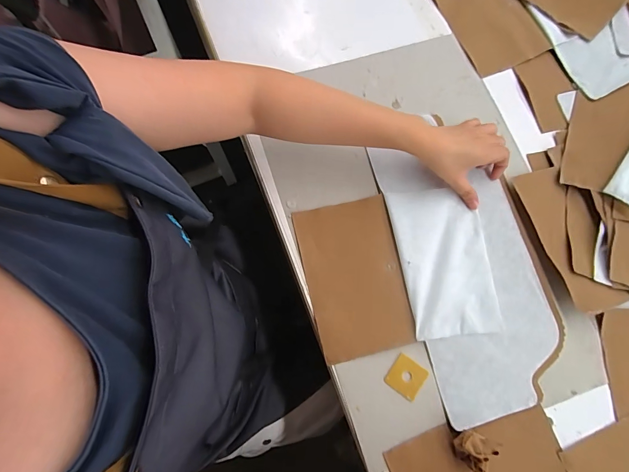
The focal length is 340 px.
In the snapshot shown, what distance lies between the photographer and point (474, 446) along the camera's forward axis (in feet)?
1.253

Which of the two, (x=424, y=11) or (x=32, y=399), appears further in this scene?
(x=424, y=11)

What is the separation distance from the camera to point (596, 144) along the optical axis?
498 mm

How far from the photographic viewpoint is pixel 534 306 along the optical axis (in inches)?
18.02

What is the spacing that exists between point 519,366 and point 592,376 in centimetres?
9.7

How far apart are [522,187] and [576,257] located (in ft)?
0.383

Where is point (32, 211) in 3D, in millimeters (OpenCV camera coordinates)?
(-167, -15, 200)

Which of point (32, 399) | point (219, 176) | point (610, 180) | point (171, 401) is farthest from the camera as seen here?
point (219, 176)

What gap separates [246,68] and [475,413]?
1.589 feet

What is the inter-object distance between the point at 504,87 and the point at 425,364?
1.429ft

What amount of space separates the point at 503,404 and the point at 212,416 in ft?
1.141

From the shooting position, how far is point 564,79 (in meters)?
0.543

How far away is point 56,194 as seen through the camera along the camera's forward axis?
21.1 cm

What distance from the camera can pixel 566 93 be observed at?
0.535 m

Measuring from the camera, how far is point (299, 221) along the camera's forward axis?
475 millimetres

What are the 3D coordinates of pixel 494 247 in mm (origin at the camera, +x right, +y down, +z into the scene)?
(250, 17, 478)

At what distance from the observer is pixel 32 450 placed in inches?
6.85

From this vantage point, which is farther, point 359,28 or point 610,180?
point 359,28

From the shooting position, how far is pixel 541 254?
1.560ft

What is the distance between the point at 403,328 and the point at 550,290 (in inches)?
8.29

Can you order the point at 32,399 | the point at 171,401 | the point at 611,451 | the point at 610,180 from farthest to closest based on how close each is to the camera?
1. the point at 610,180
2. the point at 611,451
3. the point at 171,401
4. the point at 32,399

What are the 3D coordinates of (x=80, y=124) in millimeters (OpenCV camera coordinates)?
(-152, -72, 220)

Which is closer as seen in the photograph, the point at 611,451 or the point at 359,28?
the point at 611,451
